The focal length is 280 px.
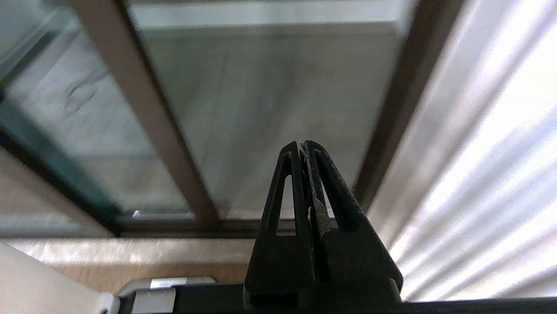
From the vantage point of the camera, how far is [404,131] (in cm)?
64.0

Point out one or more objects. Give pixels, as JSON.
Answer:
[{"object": "pale curtain", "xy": [478, 152]}, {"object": "door track", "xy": [174, 224]}]
